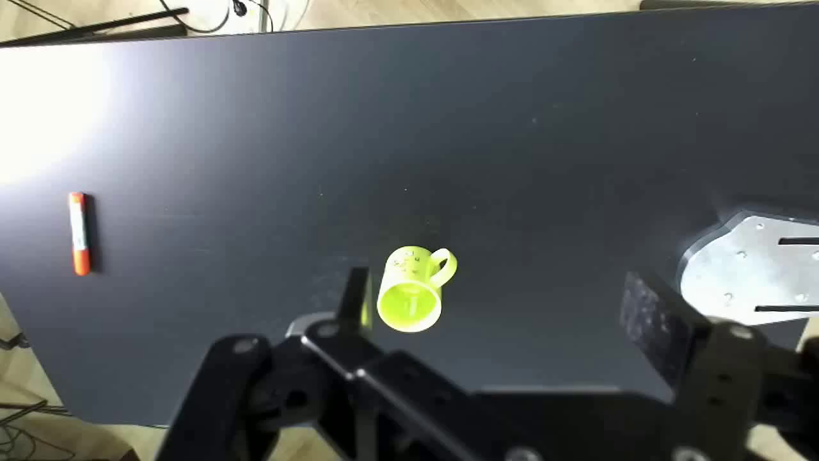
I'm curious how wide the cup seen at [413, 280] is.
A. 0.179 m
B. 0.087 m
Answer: B.
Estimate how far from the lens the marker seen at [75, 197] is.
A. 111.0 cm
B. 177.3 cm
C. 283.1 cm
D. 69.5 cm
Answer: D.
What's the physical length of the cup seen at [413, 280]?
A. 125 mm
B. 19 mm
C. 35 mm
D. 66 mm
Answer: A.
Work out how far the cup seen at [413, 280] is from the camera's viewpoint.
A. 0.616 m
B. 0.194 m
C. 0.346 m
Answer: A.
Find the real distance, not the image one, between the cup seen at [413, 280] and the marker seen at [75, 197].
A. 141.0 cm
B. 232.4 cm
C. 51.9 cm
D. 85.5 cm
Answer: C.
